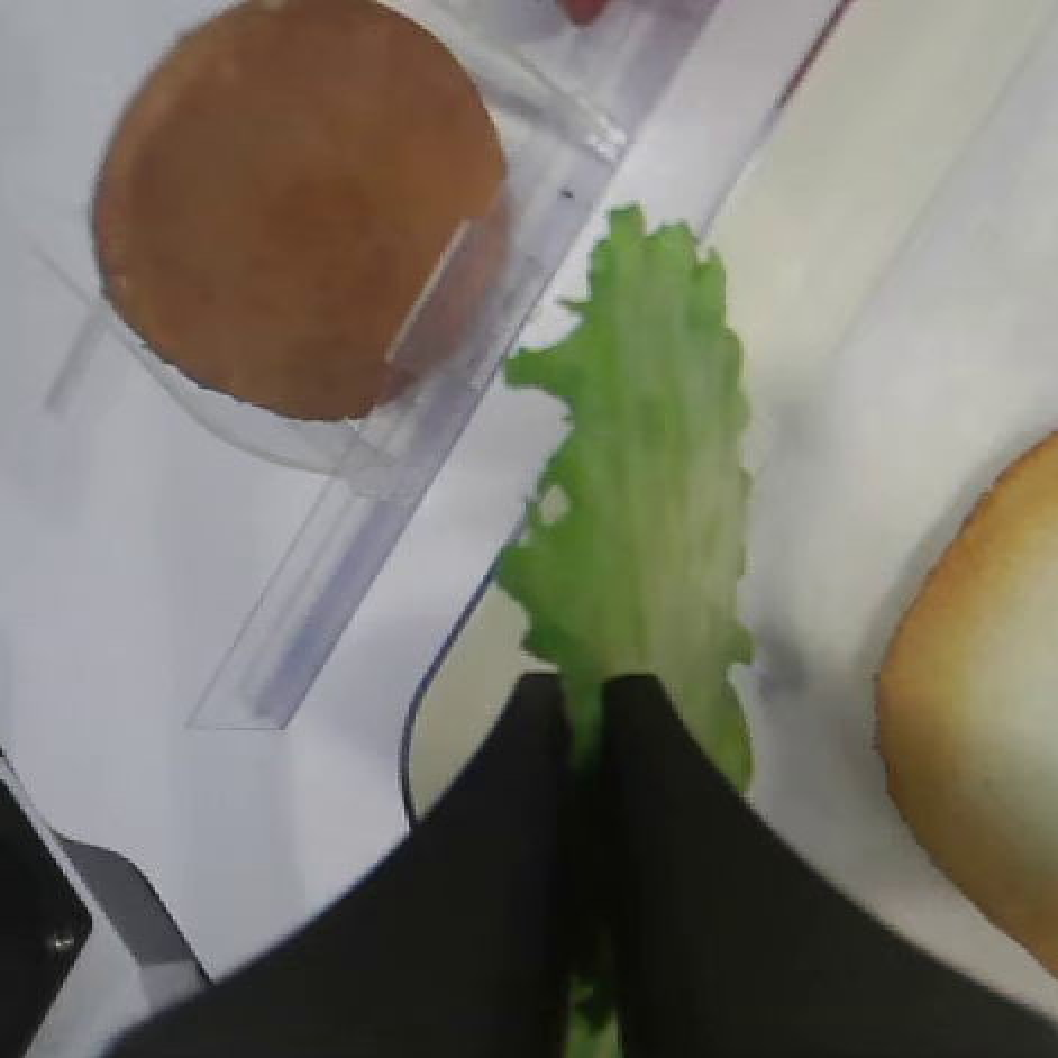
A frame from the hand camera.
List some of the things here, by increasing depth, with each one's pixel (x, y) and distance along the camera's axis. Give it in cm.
round bread bun: [272, 205]; 23.2 cm
clear plastic holder: [567, 102]; 28.2 cm

